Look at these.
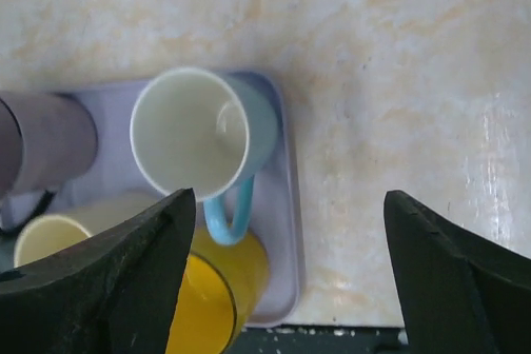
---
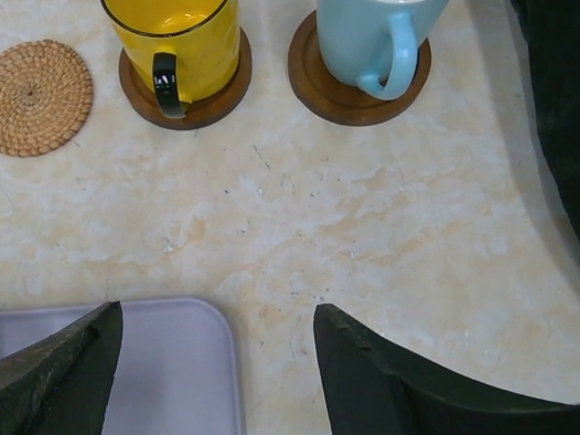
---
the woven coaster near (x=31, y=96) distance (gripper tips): 0.311 m.
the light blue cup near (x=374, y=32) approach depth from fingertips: 0.183 m.
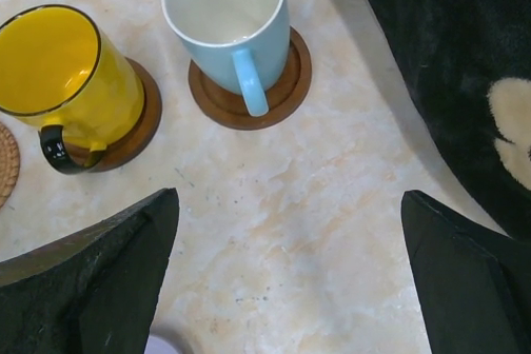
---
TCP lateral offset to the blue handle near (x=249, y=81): 0.027 m to the left.
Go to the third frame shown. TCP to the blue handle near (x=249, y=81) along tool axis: 0.112 m.
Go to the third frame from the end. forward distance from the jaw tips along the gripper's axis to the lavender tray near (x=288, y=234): 0.086 m.
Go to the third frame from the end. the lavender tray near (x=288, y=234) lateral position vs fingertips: 0.006 m to the left.
